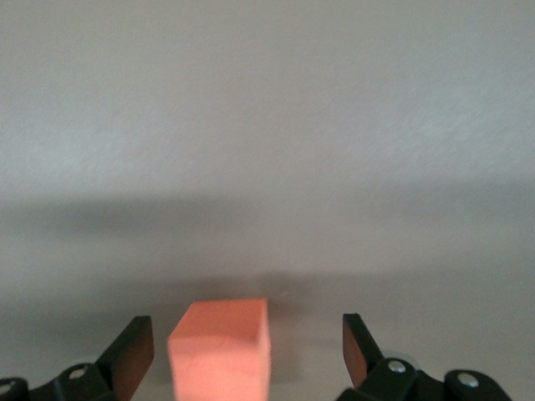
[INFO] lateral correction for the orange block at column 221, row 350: left
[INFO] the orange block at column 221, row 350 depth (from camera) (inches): 8
